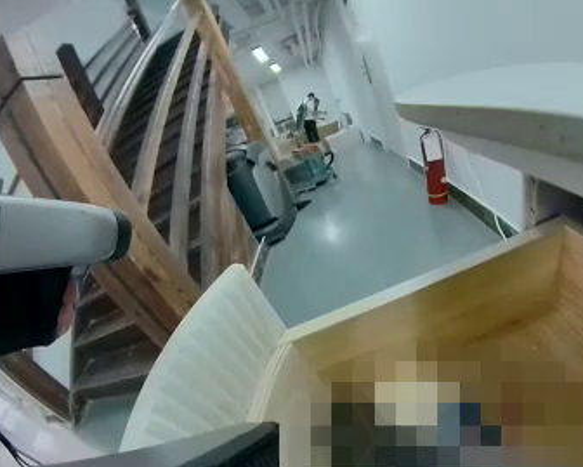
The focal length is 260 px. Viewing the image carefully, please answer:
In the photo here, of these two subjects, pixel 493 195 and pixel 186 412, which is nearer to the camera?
pixel 186 412

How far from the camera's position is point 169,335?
71.8 cm

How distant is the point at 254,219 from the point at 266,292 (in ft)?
2.114

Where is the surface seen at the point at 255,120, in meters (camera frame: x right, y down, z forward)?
(-0.334, -1.040, 2.432)

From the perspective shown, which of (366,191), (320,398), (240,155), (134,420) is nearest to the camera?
(134,420)

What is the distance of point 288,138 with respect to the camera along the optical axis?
16.716ft

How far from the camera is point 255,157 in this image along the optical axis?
196.4 centimetres

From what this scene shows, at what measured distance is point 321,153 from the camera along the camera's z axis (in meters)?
2.934

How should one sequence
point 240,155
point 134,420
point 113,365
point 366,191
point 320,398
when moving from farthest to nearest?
point 366,191 > point 240,155 > point 113,365 > point 320,398 > point 134,420

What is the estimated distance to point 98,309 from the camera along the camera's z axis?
4.817 ft

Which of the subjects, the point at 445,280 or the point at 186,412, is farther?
the point at 445,280

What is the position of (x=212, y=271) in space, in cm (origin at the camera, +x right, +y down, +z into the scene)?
(-37.2, 16.9, 121.4)

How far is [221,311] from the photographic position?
172 millimetres

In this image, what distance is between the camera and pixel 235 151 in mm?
1901

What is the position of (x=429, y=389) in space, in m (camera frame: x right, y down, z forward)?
(0.127, 0.141, 0.193)

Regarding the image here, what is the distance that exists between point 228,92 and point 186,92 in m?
0.873

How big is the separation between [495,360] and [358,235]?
1.550 m

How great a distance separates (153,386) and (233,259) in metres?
1.366

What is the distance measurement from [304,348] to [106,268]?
0.643 m

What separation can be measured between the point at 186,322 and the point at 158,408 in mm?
57

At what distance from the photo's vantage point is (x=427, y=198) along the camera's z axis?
1.746m

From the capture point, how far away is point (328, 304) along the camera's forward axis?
1.243 metres
